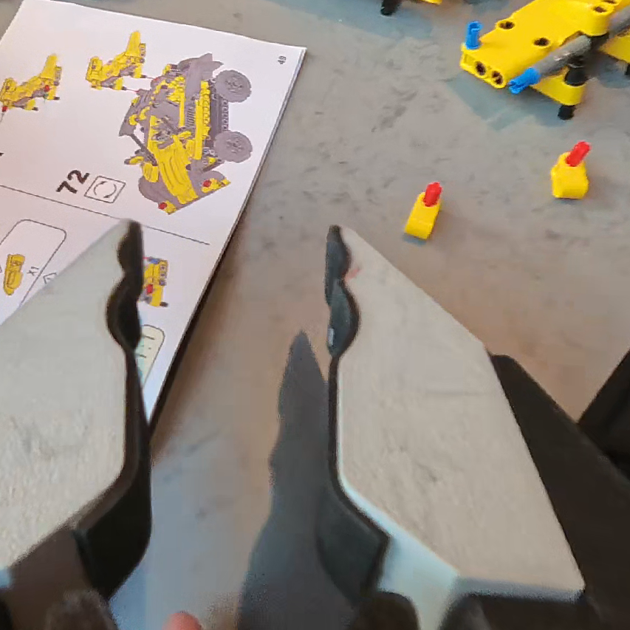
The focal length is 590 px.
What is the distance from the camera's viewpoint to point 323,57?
0.238 m

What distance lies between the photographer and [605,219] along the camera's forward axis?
21.4 centimetres

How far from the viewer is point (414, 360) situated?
95 millimetres

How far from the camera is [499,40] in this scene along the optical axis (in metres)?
0.222

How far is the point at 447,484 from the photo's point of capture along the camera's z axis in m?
0.077

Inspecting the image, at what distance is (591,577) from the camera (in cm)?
6.9

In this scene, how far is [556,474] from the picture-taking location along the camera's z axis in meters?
0.080

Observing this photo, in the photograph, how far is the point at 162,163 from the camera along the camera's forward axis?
0.210m

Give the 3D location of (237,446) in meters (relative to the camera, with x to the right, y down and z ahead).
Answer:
(-0.025, 0.038, 0.176)

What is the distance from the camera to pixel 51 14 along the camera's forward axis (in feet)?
0.777
